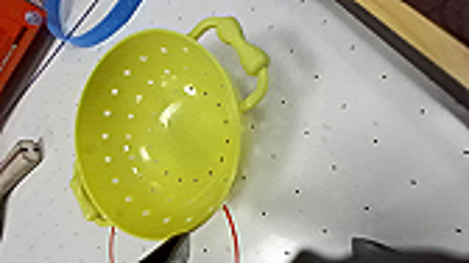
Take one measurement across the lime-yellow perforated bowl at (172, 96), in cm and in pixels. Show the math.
Real size: about 13.1 cm
Edge pixels: (125, 227), (199, 24)
Size in pixels = sqrt((199 - 125)^2 + (227 - 24)^2) = 216 px
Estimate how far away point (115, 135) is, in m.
0.185
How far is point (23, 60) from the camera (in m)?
0.340
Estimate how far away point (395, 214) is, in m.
0.123
